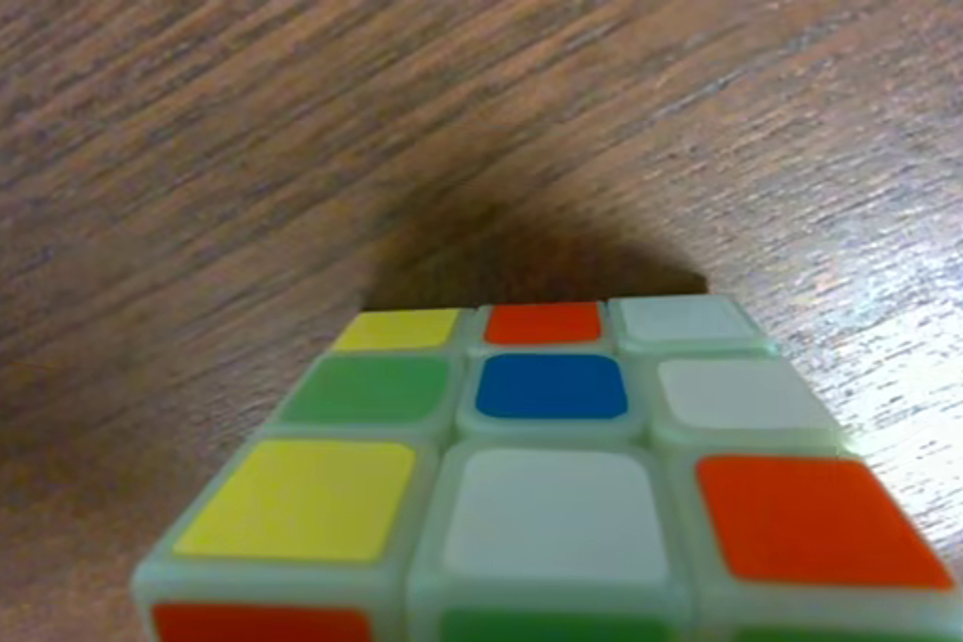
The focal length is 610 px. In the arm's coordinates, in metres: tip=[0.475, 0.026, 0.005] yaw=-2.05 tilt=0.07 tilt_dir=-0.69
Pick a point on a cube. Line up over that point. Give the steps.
Cube: at (546, 584)
Spot straight below the gripper: (529, 514)
Error right in the image ~ 0.001 m
Error up in the image ~ 0.032 m (measured in the arm's xy plane; from this camera angle, the point appears below the landing spot)
Image right, in the arm's axes = (cos(yaw), sin(yaw)) = (cos(-2.05), sin(-2.05)) = (-0.461, -0.887)
Image up, in the arm's axes = (-sin(yaw), cos(yaw)) = (0.887, -0.461)
Move = error right * image right + error up * image up = 0.001 * (-0.461, -0.887) + 0.032 * (0.887, -0.461) = (0.028, -0.016) m
Goal = tip + move = (0.475, 0.026) + (0.028, -0.016) = (0.503, 0.010) m
Length of the move = sqrt(0.028**2 + (-0.016)**2) = 0.032 m
Lined up already (within 0.02 m)? 0.032 >= 0.02, so no
